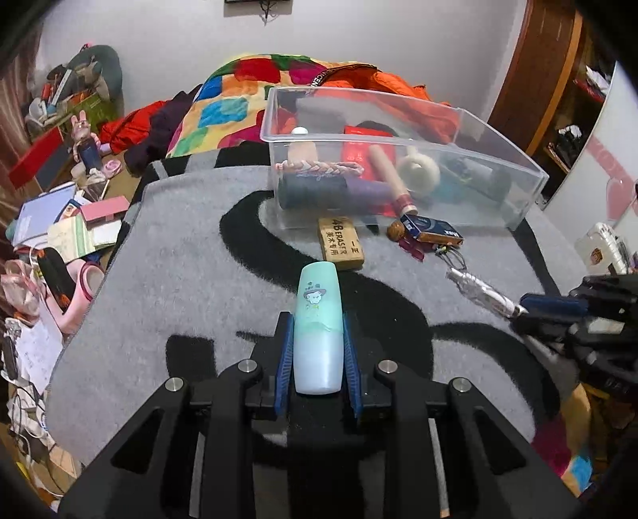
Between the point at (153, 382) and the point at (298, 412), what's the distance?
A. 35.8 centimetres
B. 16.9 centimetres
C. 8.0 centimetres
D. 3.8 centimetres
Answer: C. 8.0 centimetres
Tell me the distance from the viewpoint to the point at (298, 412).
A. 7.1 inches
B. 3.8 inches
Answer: B. 3.8 inches
